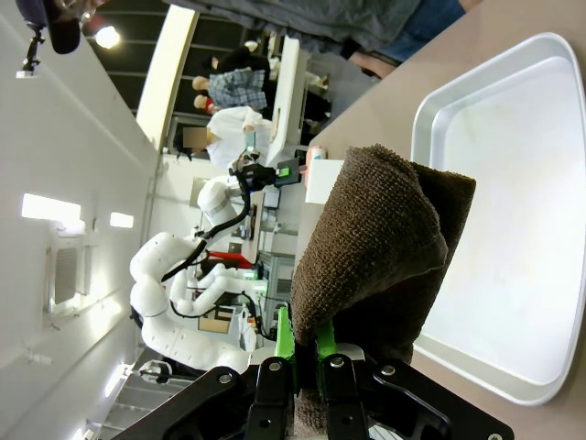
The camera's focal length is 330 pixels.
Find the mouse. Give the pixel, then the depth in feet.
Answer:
mouse not found
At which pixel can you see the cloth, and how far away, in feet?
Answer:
(375, 238), 0.4 feet
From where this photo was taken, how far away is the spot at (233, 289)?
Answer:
8.0 feet
